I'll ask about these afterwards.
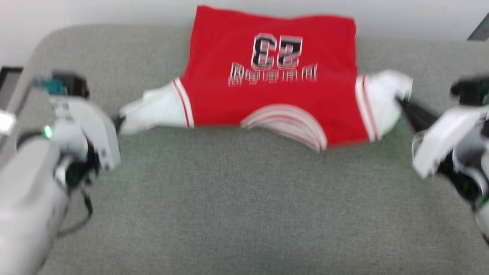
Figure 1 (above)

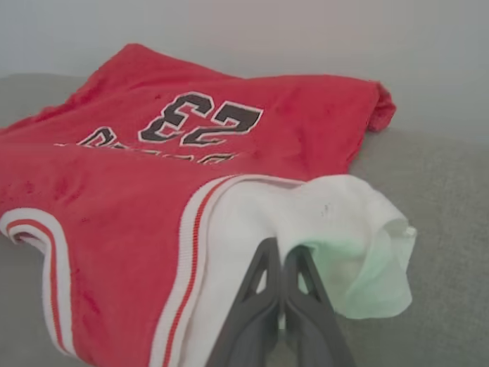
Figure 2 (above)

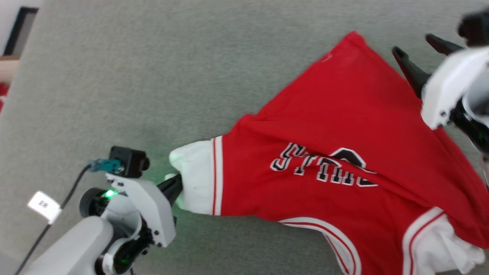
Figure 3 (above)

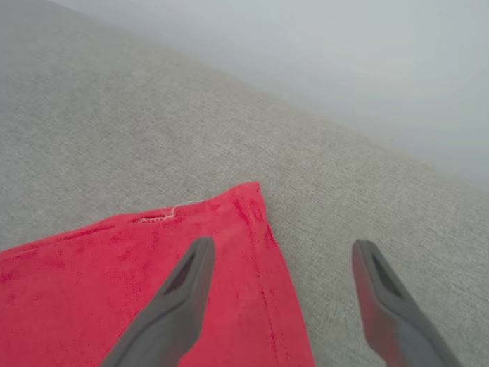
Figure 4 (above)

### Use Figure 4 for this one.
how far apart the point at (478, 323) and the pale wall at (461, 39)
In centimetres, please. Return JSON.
{"answer_cm": 24.0}

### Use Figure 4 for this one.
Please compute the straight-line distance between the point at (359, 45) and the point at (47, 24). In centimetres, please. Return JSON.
{"answer_cm": 30.9}

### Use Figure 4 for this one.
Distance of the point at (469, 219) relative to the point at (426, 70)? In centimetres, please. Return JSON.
{"answer_cm": 17.3}

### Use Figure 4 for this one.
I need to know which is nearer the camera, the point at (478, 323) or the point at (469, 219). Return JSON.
{"answer": "point at (478, 323)"}

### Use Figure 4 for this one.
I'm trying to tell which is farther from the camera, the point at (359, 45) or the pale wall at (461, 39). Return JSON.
{"answer": "point at (359, 45)"}

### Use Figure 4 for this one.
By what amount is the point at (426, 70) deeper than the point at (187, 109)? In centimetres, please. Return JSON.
{"answer_cm": 4.4}

